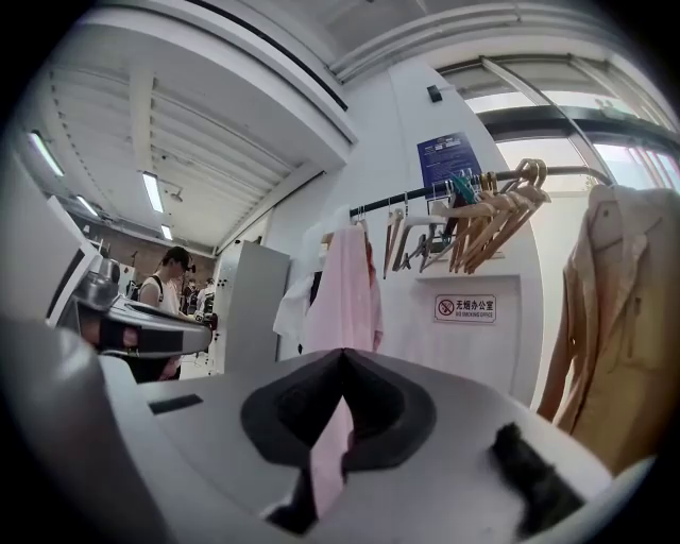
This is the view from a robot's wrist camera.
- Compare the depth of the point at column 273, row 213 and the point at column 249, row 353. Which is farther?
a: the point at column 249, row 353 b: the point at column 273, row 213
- b
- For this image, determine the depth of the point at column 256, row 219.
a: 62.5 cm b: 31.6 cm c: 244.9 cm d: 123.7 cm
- c
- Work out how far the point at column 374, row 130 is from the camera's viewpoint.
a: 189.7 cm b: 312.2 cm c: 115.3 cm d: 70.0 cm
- c
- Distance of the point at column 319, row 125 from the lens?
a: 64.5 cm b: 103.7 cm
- b
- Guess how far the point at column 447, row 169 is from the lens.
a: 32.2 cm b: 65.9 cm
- b
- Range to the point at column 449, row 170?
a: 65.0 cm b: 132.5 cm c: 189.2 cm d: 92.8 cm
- a
